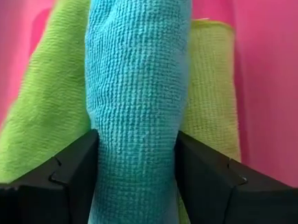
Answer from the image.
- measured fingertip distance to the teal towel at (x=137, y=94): 2.9 cm
